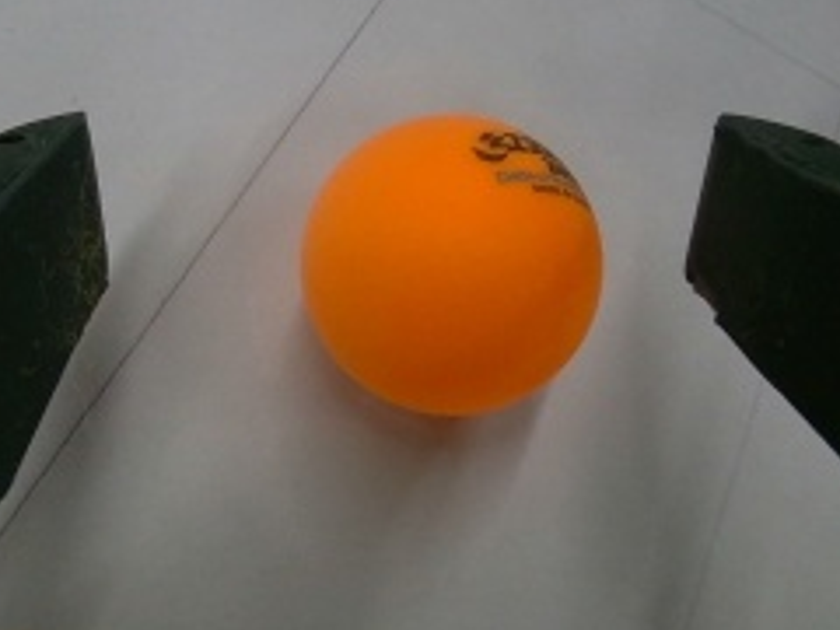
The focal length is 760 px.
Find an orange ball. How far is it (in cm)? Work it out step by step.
Location: (449, 267)
Opposite edges: (302, 266), (600, 266)
Span in the image = 600 − 302 = 298 px
True span ≈ 3.7 cm
Depth = focal length × true span / span in the image = 760 × 3.7 / 298 = 9.4 cm
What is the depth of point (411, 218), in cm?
8.8
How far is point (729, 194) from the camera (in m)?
0.096
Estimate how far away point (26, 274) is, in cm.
7.9
